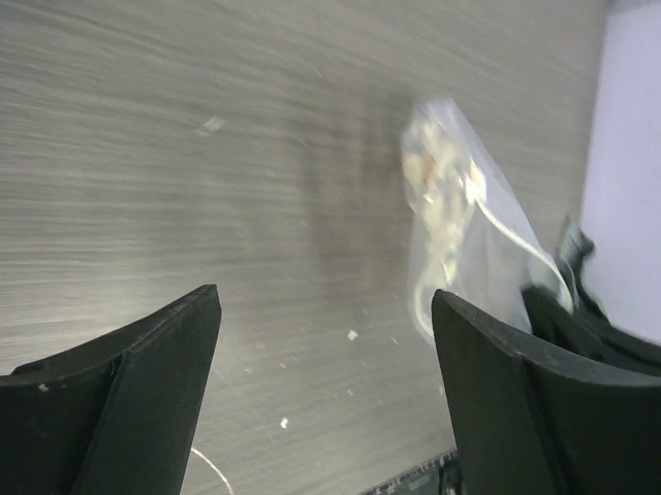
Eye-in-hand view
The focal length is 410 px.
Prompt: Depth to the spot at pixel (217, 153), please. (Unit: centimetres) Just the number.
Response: 31

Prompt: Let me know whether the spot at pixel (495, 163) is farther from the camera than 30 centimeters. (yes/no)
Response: yes

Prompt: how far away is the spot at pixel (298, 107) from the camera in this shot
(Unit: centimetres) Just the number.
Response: 35

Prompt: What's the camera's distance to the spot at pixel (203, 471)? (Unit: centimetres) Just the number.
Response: 34

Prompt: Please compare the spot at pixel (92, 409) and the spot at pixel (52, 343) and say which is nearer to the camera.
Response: spot at pixel (92, 409)

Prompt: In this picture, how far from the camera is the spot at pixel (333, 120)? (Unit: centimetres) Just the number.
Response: 37

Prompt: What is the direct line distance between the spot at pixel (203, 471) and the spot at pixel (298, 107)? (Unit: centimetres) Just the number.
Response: 32

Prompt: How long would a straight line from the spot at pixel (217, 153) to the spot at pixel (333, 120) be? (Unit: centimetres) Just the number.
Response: 12

